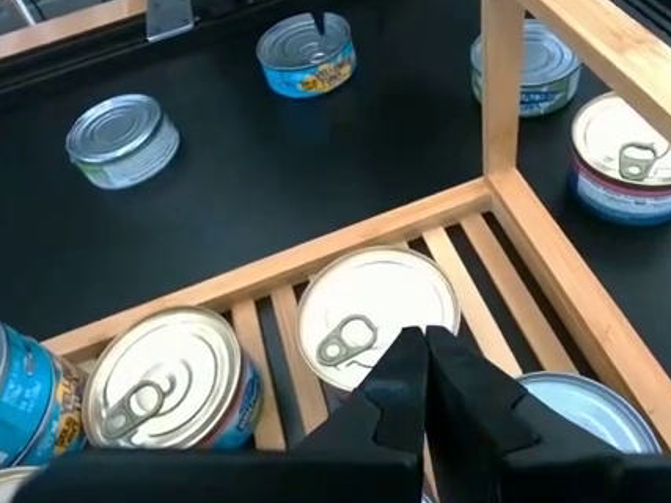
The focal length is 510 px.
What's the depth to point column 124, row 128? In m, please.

0.431 m

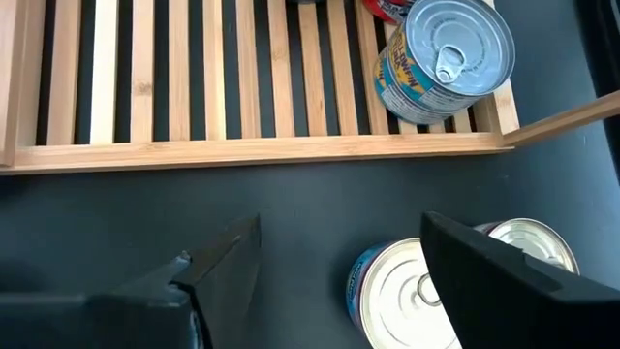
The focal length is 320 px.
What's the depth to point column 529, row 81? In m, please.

0.319 m

